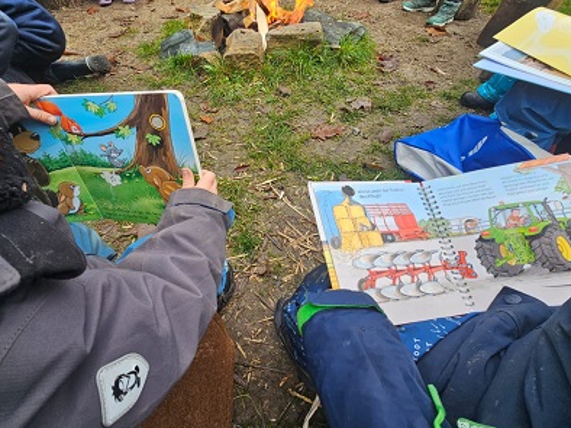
Operator: how much deeper in the frame is the black boot near [77, 68] than the blue bag near [463, 148]
Use a full sentence.
Robot: From the camera, the black boot near [77, 68] is more distant than the blue bag near [463, 148] by 0.41 metres.
Operator: Tell me the distance between the camera and the wooden log on ground near [526, 0]. Use a full sentence.
Robot: In this image, the depth of the wooden log on ground near [526, 0] is roughly 1.70 metres.
Operator: Depth of the illustrated book cover near [110, 153] from the viewer? Use a full sentence.
Robot: Relative to the camera, the illustrated book cover near [110, 153] sits at a depth of 0.81 metres.
